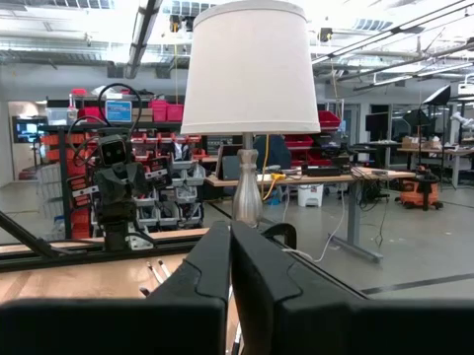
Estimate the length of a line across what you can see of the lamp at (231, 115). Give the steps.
Real size ≈ 22.6 cm
Edge pixels: (182, 122), (315, 105)
Size in the image = √((315 - 182)² + (122 - 105)²) = 134 px
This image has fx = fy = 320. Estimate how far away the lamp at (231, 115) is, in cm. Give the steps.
Depth = focal length · real size / size in the image = 320 · 22.6 / 134 = 54.0 cm
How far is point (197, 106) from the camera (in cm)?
55.0
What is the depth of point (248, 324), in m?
0.080
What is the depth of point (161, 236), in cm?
83.9
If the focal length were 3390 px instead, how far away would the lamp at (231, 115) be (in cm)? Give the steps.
Depth = focal length · real size / size in the image = 3390 · 22.6 / 134 = 571.7 cm
